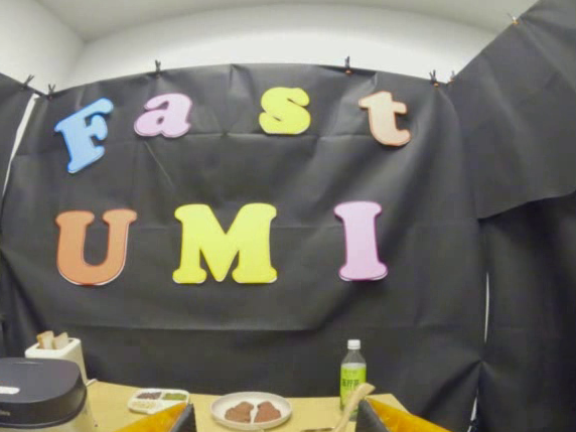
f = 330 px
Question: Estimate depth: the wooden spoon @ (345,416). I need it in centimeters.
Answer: around 43.9 centimeters

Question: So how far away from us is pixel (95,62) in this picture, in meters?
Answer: around 1.147 meters

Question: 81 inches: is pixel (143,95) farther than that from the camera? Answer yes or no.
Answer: no

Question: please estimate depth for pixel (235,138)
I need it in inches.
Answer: around 47.5 inches

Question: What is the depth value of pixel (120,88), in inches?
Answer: around 47.9 inches

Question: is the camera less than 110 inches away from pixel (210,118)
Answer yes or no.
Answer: yes

